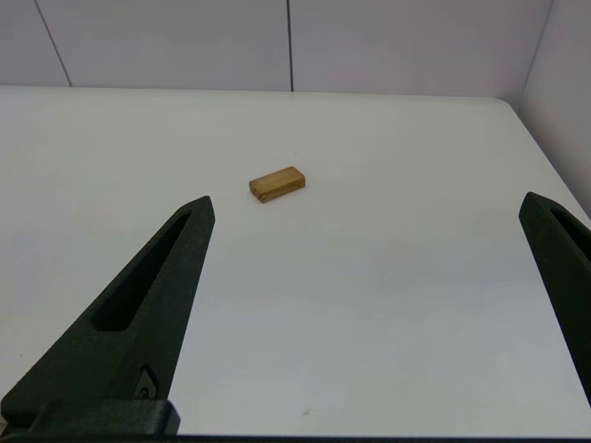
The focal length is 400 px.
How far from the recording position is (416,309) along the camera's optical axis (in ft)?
1.238

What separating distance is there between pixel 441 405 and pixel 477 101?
0.581 metres

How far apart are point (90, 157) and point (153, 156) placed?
0.305 ft

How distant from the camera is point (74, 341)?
0.073 m

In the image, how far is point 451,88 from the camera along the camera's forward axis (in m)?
0.692

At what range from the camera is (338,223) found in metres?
0.464

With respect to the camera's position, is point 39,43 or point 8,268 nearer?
point 8,268

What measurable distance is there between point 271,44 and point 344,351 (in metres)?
0.522

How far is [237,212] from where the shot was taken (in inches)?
18.70

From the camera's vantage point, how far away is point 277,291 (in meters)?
0.391

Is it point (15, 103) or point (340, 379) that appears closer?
point (340, 379)

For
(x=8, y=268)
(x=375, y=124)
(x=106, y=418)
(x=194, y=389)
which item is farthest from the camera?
(x=375, y=124)

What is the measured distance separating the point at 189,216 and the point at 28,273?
39.0cm

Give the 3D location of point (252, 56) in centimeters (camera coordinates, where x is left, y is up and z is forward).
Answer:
(7.2, 28.0, 67.1)

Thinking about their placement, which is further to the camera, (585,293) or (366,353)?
(366,353)

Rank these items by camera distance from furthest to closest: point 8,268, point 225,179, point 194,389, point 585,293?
point 225,179 > point 8,268 > point 194,389 > point 585,293

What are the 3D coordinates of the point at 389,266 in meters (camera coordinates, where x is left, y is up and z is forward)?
(-0.099, -0.047, 0.416)

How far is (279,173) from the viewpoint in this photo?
503 mm

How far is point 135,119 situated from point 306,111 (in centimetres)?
28.1

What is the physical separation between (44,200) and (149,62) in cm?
32.4

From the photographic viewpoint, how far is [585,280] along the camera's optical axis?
0.090m

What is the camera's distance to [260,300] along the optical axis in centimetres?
38.4

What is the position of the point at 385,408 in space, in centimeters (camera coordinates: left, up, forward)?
(-7.2, -14.9, 30.6)
